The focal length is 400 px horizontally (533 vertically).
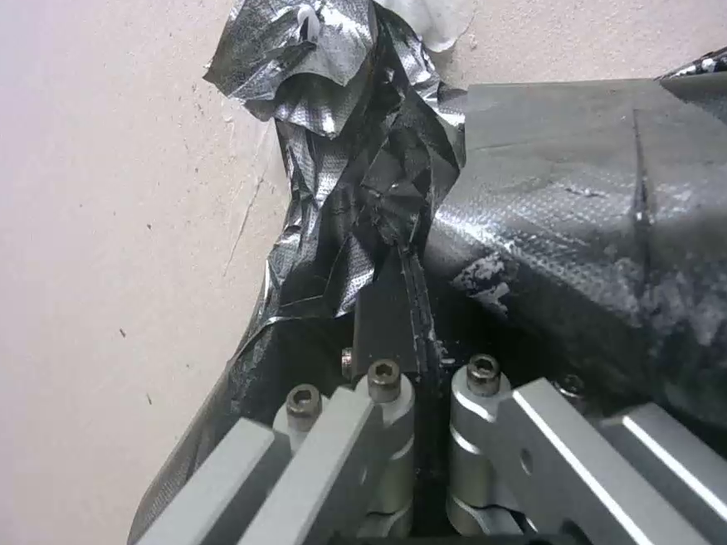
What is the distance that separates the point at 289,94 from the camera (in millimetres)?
143

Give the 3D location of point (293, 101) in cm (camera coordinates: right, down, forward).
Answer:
(-2.5, -4.5, 14.3)

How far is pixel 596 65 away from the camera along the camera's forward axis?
0.14 metres

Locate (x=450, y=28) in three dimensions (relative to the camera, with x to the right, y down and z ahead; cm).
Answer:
(3.3, -7.0, 15.2)

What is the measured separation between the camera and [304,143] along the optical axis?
0.15 m

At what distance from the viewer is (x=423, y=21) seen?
152 mm

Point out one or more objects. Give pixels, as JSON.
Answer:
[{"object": "tape", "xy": [322, 93]}]

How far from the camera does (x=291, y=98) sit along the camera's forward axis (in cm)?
14.3

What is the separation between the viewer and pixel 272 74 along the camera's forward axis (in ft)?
0.46

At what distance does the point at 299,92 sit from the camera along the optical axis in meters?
0.14

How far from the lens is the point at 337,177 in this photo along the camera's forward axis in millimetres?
150
